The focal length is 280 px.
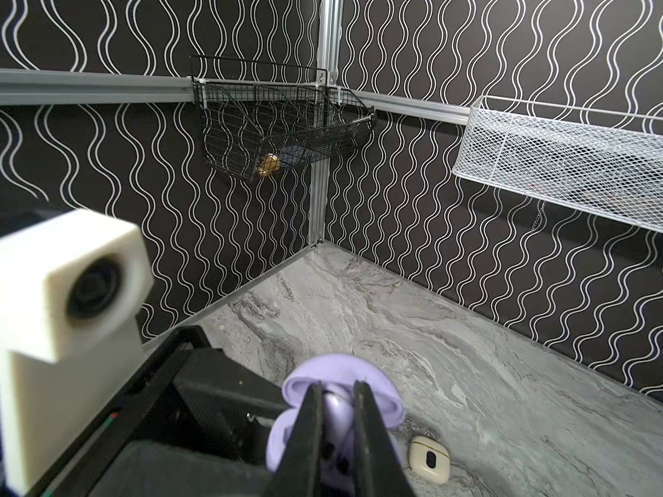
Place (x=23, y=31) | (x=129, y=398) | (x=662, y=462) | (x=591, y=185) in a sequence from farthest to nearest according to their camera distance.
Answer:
(x=662, y=462), (x=591, y=185), (x=23, y=31), (x=129, y=398)

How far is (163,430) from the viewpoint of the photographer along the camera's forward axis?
0.118 meters

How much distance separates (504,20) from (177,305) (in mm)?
808

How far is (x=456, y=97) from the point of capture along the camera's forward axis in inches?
22.22

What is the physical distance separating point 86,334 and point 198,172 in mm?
500

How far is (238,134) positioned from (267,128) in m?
0.077

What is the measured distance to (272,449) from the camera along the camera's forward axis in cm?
9.9

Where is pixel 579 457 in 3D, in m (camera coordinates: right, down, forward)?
(0.372, 0.293, 0.416)

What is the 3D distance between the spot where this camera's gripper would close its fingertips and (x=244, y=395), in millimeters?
44

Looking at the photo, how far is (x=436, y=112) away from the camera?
0.565 meters

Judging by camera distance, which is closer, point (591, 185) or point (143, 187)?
point (591, 185)

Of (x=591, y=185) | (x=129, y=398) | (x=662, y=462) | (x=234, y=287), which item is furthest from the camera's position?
(x=234, y=287)

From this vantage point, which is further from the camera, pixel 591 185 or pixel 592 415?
pixel 592 415

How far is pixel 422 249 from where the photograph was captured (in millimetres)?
726

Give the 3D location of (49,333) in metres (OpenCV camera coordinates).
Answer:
(-0.071, 0.020, 0.073)

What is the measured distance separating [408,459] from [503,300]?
423 millimetres

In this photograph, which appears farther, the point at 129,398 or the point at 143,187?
the point at 143,187

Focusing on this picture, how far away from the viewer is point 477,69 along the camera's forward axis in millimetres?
528

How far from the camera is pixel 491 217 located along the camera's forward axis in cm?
60.3

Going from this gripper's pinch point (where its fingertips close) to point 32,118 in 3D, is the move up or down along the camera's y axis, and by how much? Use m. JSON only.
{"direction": "up", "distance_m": 0.191}

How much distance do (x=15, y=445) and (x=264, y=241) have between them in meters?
0.665

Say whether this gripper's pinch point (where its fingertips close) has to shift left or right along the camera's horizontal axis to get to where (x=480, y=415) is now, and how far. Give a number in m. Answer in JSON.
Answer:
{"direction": "right", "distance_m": 0.243}

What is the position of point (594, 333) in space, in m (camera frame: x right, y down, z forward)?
(0.538, 0.162, 0.558)

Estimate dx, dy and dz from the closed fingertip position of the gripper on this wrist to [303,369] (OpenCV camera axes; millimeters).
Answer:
(-12, -6, 10)

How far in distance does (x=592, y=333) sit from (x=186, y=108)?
0.869 metres

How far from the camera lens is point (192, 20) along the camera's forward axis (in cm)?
42.2

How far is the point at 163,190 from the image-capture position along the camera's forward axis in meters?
0.484
